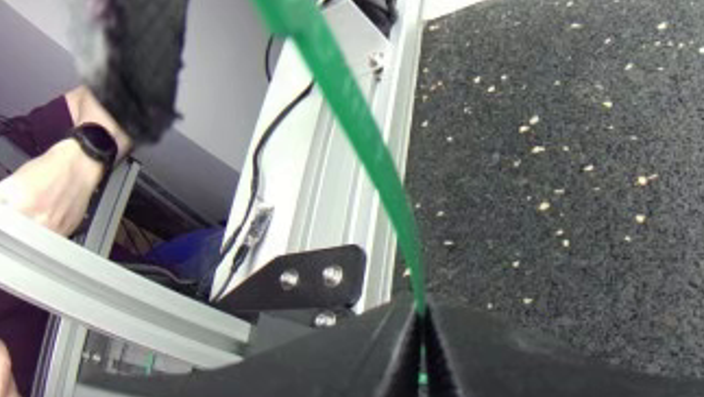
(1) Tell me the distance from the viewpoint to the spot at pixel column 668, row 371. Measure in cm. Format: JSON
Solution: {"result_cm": 17.7}
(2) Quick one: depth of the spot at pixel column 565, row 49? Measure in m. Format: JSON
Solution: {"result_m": 0.300}
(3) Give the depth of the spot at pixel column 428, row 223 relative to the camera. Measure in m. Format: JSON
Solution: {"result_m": 0.312}
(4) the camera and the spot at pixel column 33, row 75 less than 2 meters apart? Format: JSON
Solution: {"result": true}
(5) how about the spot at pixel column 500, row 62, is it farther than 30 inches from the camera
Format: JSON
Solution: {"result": false}
